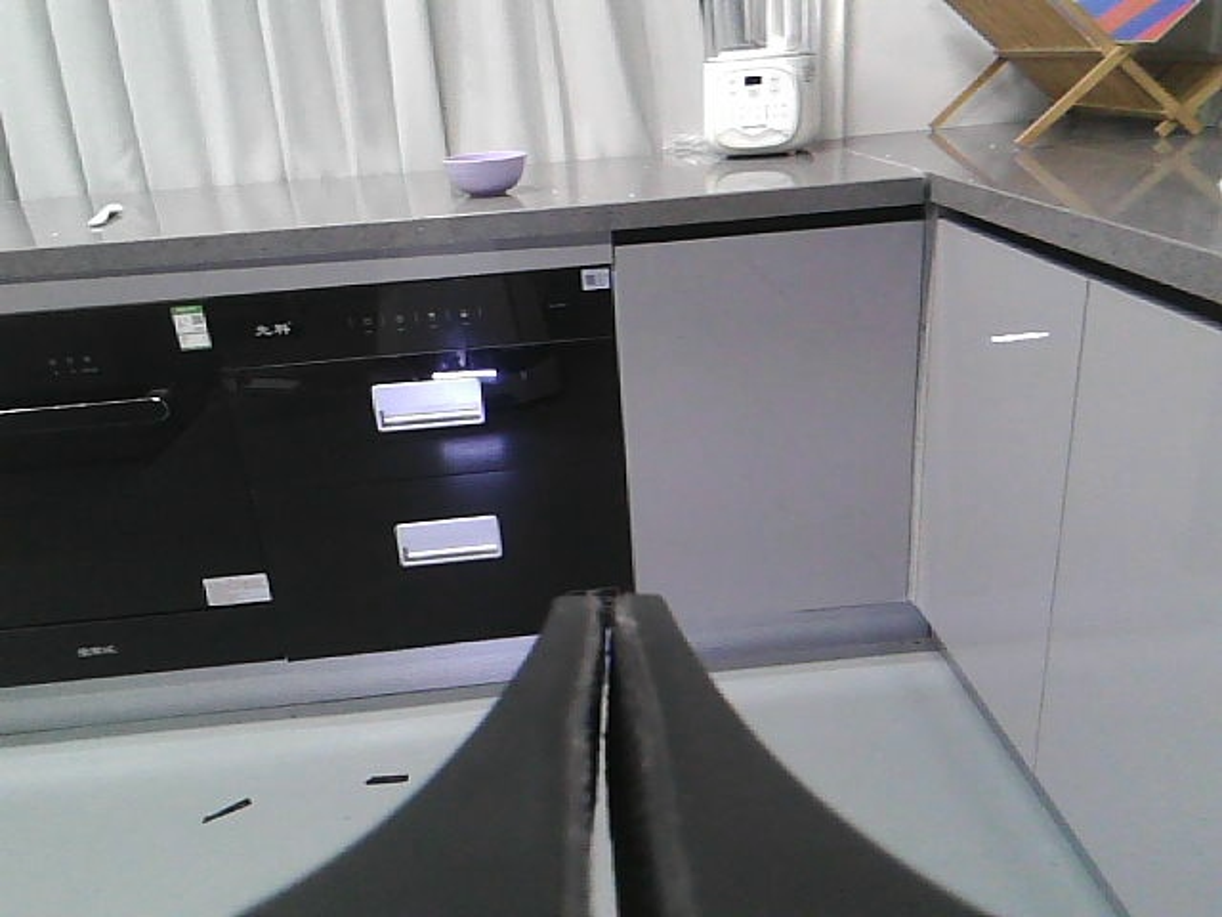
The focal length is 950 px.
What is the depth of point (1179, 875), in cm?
90.3
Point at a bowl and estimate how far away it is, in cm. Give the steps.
Position in the image: (489, 172)
Opposite edges: (447, 173), (522, 173)
Apparent span = 522 - 447 = 75 px
Real span ≈ 11.3 cm
Depth = focal length × real span / apparent span = 950 × 11.3 / 75 = 143.1 cm
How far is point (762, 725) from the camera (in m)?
1.51
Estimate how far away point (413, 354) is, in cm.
141.1
